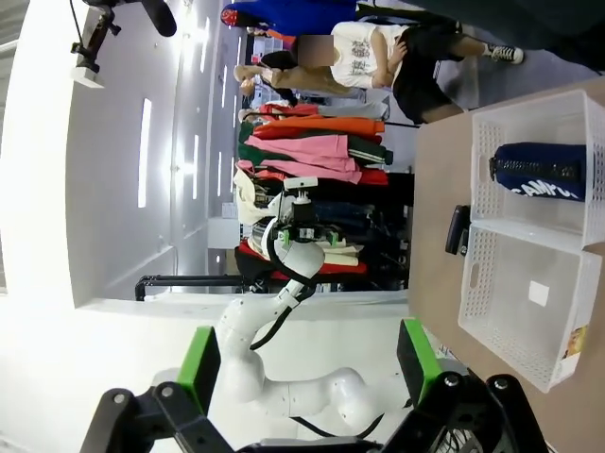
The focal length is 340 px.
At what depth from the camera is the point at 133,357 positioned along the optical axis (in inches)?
74.87

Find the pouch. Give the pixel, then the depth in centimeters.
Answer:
(539, 169), 40.8 centimeters

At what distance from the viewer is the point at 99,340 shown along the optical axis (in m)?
1.870

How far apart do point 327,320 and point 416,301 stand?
1079mm

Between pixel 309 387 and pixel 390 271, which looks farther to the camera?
pixel 390 271

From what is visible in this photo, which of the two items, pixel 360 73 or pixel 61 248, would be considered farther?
pixel 360 73

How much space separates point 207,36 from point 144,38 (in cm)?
281.0

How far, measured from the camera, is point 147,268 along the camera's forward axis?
3236 mm

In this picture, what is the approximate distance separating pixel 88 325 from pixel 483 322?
2.180m

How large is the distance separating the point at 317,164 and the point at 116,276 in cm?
187.0

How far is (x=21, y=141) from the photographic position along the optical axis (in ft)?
5.302

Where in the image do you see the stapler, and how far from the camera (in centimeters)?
[458, 230], 71.8 centimeters

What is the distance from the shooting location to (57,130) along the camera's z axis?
1662mm

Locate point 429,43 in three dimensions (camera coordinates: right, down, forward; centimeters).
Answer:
(68.0, -101.9, 157.4)

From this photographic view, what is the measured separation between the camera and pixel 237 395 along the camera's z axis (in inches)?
32.87

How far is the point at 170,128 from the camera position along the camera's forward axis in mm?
3905

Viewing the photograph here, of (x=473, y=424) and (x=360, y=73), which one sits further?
(x=360, y=73)

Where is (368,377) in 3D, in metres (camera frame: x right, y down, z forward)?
(0.423, 0.950, 2.090)

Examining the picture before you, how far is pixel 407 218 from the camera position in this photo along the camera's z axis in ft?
10.893
